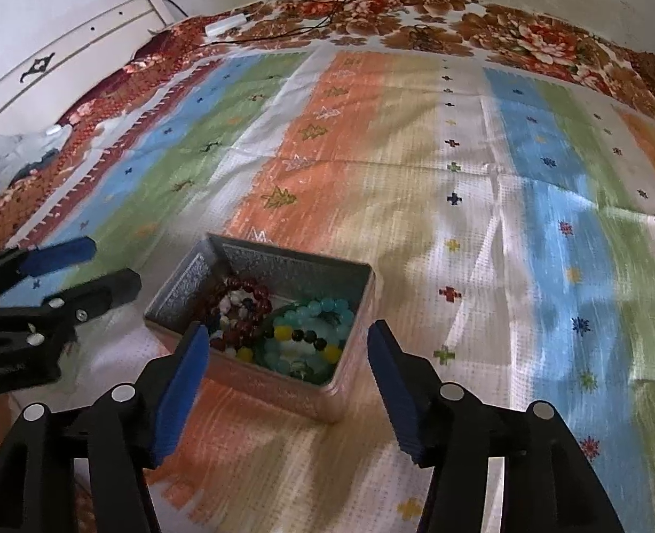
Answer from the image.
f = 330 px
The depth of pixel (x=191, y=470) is 184 millimeters.
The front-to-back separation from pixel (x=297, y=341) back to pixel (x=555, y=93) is 240 millimeters.
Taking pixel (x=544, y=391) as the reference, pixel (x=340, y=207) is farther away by 143 millimeters.
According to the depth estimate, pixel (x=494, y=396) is 196 millimeters from the camera.
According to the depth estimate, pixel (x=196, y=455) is 192 millimeters from the camera.
